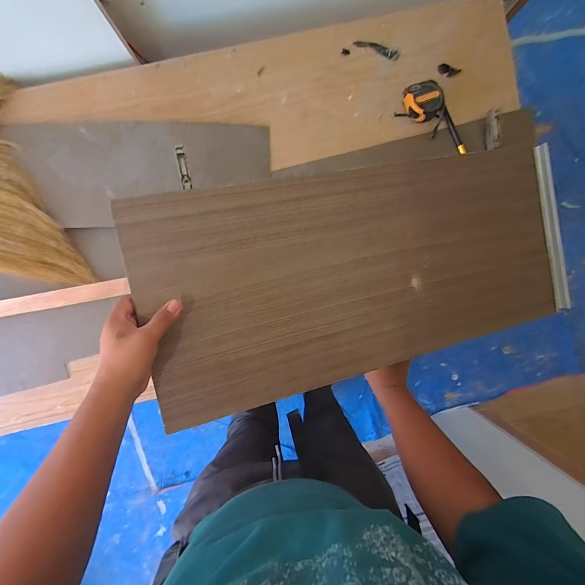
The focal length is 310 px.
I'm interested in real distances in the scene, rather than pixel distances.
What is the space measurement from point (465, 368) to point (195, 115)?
1.31 m

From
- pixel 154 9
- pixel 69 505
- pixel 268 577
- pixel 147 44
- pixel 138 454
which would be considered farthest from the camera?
pixel 138 454

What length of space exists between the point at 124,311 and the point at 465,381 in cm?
134.5

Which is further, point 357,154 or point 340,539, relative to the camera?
point 357,154

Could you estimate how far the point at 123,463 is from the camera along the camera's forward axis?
4.072ft

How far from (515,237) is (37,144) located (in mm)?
864

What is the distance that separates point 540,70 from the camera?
124.9 cm

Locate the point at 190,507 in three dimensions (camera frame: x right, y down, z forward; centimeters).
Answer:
(-17.1, 36.0, 51.3)

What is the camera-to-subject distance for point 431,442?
428 millimetres

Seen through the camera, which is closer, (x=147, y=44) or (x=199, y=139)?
(x=199, y=139)

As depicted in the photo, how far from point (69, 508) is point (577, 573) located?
1.474ft

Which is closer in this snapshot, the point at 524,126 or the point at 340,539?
the point at 340,539

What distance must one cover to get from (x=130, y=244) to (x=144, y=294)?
6.8 cm

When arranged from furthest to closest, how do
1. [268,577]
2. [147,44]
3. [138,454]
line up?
[138,454] > [147,44] > [268,577]

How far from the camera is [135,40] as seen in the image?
616 millimetres

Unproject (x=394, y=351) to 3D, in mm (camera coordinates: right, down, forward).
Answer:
(171, 99, 511)

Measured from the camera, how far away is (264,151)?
574 millimetres

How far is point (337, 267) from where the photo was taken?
0.47 metres

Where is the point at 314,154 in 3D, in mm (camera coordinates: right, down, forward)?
(41, -257, 571)

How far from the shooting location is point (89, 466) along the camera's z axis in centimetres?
31.8

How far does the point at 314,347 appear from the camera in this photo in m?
0.47

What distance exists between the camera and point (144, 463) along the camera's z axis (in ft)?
4.04

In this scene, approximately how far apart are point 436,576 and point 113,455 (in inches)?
13.02
